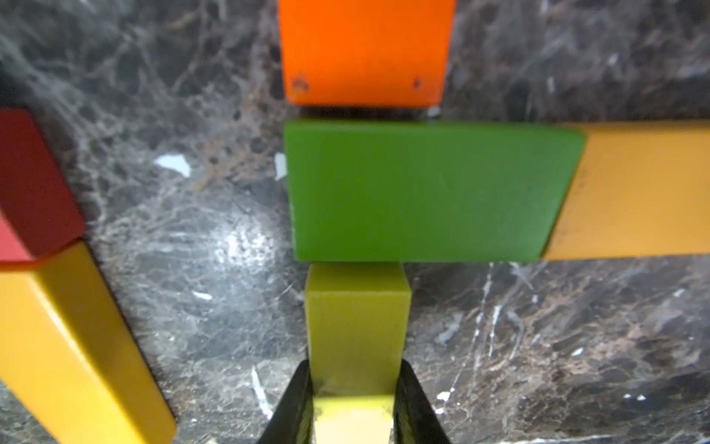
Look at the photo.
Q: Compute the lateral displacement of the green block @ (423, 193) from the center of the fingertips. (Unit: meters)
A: From here, 0.015m right.
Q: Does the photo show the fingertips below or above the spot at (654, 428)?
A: In the photo, the fingertips are above the spot at (654, 428).
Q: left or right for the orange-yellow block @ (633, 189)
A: It's right for the orange-yellow block @ (633, 189).
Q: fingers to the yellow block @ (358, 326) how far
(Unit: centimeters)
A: 3.6cm.
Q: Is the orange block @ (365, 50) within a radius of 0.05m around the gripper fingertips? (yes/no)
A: No.
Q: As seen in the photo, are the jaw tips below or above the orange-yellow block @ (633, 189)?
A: In the photo, the jaw tips are below the orange-yellow block @ (633, 189).
